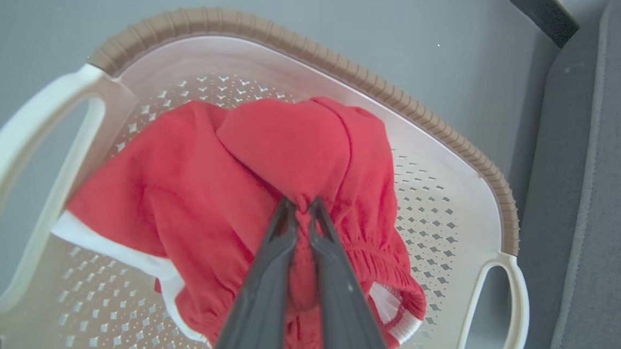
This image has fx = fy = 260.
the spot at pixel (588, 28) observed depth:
37.6 cm.
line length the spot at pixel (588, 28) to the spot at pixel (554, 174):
22.4 cm.
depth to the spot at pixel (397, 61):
34.1 cm.
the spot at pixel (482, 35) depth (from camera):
40.2 cm.
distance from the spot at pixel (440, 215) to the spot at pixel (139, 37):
24.8 cm.
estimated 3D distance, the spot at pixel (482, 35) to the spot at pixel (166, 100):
45.0 cm.
